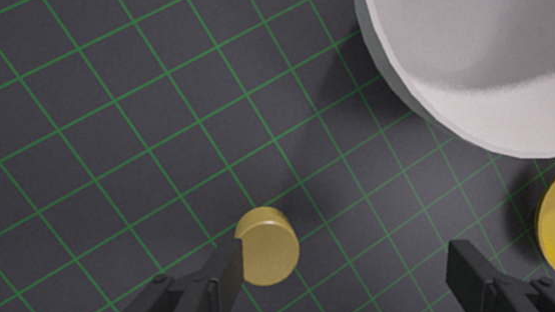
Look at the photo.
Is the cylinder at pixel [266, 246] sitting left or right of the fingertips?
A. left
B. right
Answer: A
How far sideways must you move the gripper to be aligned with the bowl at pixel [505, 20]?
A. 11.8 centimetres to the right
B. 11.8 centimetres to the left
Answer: A
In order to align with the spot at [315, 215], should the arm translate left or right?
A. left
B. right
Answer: A
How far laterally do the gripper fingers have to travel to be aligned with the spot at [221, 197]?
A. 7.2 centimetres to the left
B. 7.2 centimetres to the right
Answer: A
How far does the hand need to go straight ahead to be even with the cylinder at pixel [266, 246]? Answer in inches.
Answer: 0.4 inches.
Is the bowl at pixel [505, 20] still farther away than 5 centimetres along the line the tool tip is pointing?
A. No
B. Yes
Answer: B
